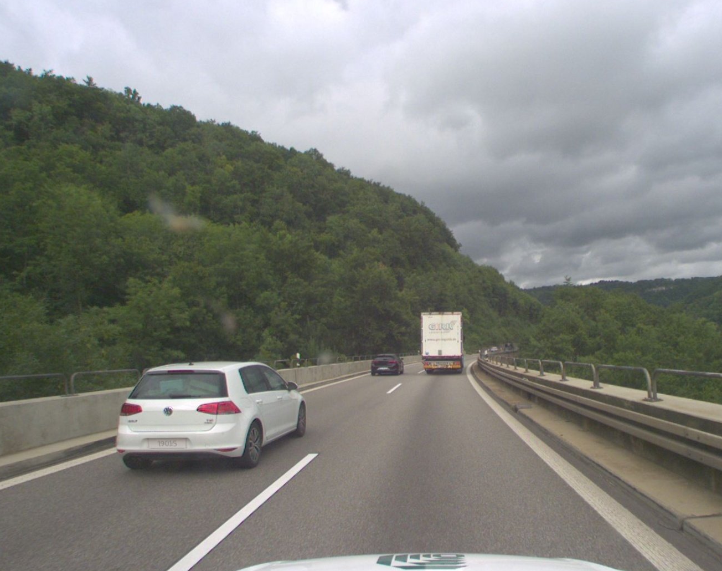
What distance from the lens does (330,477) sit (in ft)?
21.3

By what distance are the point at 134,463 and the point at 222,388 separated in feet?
4.21

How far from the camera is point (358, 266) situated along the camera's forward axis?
262 feet

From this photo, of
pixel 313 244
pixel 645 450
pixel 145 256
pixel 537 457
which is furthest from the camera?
pixel 313 244

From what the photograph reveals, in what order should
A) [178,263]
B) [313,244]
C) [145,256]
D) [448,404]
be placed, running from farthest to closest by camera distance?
[313,244]
[178,263]
[145,256]
[448,404]

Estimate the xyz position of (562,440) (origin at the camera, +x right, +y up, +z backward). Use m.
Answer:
(3.17, -2.38, -7.90)

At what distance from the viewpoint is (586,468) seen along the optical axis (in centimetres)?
636

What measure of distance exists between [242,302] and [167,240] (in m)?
11.0

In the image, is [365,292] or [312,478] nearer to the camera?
[312,478]

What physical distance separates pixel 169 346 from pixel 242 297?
49.5 ft

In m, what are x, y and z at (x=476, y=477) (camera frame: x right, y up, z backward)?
(1.38, -2.24, -6.07)

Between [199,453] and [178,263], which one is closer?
[199,453]

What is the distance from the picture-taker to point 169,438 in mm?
5680

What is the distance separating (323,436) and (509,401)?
666cm

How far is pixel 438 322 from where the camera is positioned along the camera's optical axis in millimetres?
32566

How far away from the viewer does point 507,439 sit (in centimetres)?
878

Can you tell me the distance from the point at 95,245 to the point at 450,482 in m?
53.1

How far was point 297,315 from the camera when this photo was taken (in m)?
62.5

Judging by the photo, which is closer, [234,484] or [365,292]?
[234,484]

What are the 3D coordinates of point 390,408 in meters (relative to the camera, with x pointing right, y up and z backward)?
(0.85, -3.31, -14.33)

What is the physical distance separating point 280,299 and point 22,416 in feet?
179

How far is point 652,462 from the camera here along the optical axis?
5.97 metres

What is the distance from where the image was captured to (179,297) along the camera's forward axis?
158ft
